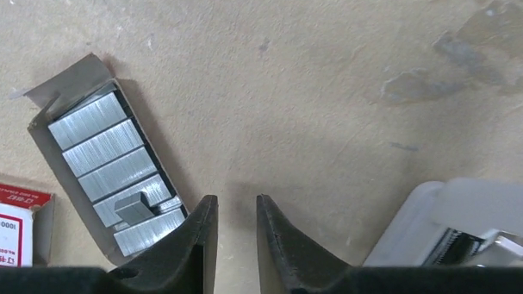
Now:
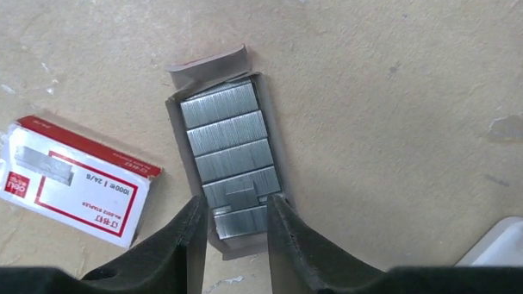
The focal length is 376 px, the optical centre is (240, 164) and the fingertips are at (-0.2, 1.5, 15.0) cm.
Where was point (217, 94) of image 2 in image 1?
[82, 109]
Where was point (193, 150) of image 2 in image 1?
[73, 171]
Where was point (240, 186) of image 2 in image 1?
[128, 201]
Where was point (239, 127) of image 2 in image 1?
[113, 139]
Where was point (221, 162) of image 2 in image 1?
[105, 179]
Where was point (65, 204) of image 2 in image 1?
out of view
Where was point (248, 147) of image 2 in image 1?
[127, 159]
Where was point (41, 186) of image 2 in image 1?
out of view
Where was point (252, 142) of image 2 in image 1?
[131, 153]
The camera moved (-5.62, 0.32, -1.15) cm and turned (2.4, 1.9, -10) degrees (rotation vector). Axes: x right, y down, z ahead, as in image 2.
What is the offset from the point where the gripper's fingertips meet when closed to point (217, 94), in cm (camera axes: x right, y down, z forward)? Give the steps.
Match in image 1: (82, 109)
Lens distortion: small
Without the rotation = (82, 109) rotated by (-2.4, -1.9, 10) degrees = (79, 96)
Disparity in x = 79 − 217 = -138 px
Pixels from centre = 79 − 240 = -161 px
Depth = (focal length × move right − pixels from centre × move ahead) / disparity = (376 × (-5.62) − (-161) × (-1.15)) / (-138) = (-2113.12 − 185.15) / (-138) = -2298.27 / (-138) = 16.7 cm
Right of the camera = (x − centre x) × depth / focal length = (217 − 240) × 16.7 / 376 = -1.0 cm
Down from the camera = (y − centre y) × depth / focal length = (94 − 164) × 16.7 / 376 = -3.1 cm
Offset = (right, down, depth) − fingertips = (-1.0, -3.1, 16.7) − (-0.2, 1.5, 15.0) = (-0.8, -4.6, 1.7) cm
Between the fingers? no
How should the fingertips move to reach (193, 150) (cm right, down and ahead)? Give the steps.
Match in image 1: (73, 171)
Lens distortion: small
Without the rotation = (73, 171) rotated by (-2.4, -1.9, 10) degrees = (58, 156)
Disparity in x = 58 − 193 = -135 px
Pixels from centre = 58 − 240 = -182 px
Depth = (focal length × move right − pixels from centre × move ahead) / disparity = (376 × (-5.62) − (-182) × (-1.15)) / (-135) = (-2113.12 − 209.3) / (-135) = -2322.42 / (-135) = 17.2 cm
Right of the camera = (x − centre x) × depth / focal length = (193 − 240) × 17.2 / 376 = -2.1 cm
Down from the camera = (y − centre y) × depth / focal length = (150 − 164) × 17.2 / 376 = -0.6 cm
Offset = (right, down, depth) − fingertips = (-2.1, -0.6, 17.2) − (-0.2, 1.5, 15.0) = (-1.9, -2.1, 2.2) cm
Between the fingers? no
